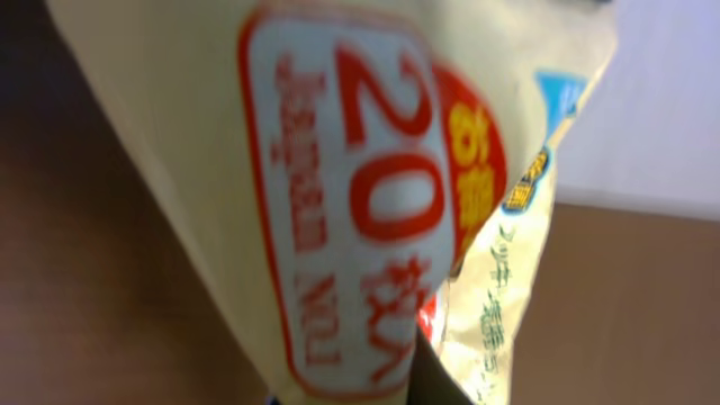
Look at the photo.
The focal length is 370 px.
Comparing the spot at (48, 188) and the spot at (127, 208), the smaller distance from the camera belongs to the spot at (48, 188).
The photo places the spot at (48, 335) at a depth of 0.13 m.
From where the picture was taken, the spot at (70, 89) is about 0.12 m away.
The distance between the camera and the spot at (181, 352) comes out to 0.17 m.
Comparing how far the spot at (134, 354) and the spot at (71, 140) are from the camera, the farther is the spot at (134, 354).
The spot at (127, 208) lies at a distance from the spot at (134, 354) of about 0.06 m.
